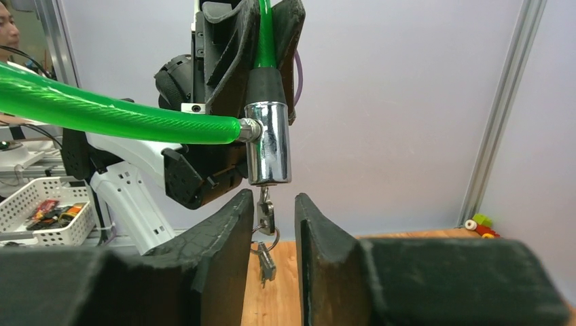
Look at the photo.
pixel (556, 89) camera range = 0.63 m
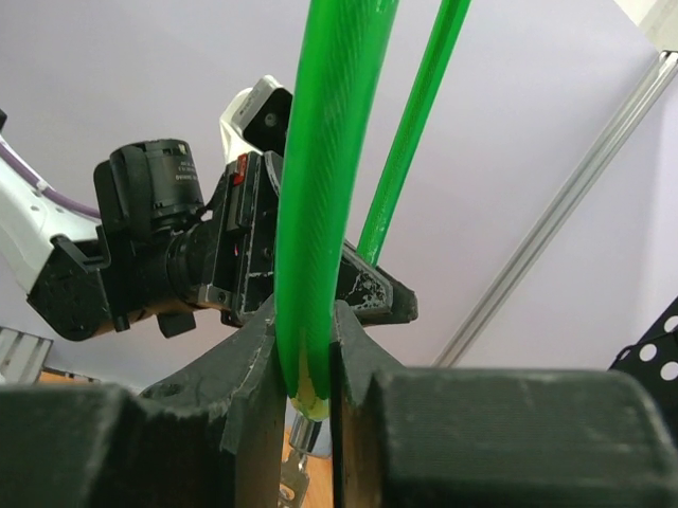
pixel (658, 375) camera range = 0.51 m
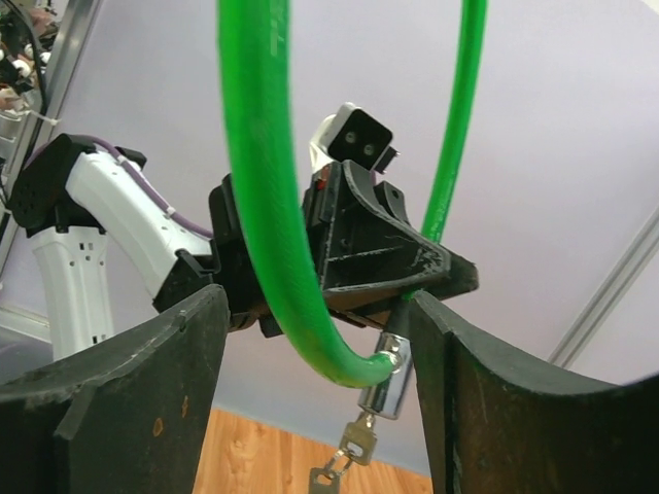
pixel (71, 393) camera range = 0.06 m
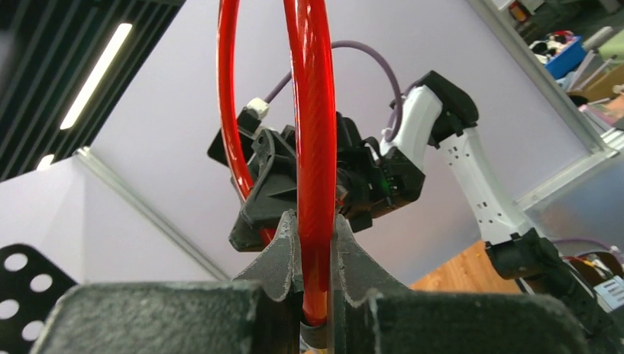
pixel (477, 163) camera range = 0.54 m
